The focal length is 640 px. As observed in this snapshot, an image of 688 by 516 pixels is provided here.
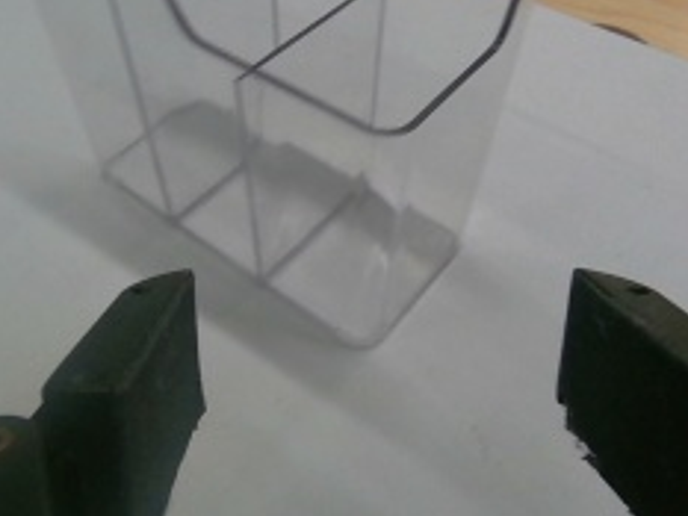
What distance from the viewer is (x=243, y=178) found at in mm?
172

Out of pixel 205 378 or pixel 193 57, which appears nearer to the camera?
pixel 193 57

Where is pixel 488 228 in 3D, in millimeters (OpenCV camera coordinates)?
(50, -10, 226)

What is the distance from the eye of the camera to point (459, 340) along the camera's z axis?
0.646 ft

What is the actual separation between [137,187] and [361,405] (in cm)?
11.1

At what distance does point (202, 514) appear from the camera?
0.533 ft

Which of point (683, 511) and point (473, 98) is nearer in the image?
point (683, 511)

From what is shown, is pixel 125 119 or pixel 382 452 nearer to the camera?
pixel 382 452

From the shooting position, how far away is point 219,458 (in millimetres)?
172

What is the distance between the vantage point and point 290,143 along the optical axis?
14.8 centimetres

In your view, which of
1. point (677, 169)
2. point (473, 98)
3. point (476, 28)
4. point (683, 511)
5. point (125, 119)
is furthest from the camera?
point (476, 28)

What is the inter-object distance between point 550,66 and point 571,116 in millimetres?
34

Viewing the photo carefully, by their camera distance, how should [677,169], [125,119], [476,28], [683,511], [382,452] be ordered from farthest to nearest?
1. [476,28]
2. [677,169]
3. [125,119]
4. [382,452]
5. [683,511]

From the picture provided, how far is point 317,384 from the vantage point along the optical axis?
18.7 cm

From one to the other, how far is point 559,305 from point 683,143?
101 mm

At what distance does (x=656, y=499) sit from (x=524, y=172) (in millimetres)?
177

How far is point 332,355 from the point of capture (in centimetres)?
19.3

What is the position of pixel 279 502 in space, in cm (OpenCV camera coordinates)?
(-1.7, 6.4, 16.5)

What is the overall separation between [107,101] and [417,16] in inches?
6.23

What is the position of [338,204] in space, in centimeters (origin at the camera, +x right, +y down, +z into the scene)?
(-0.2, -1.3, 15.4)

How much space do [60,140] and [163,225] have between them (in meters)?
0.065

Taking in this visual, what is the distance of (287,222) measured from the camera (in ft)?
0.572

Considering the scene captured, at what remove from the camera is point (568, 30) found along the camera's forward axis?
0.302 meters
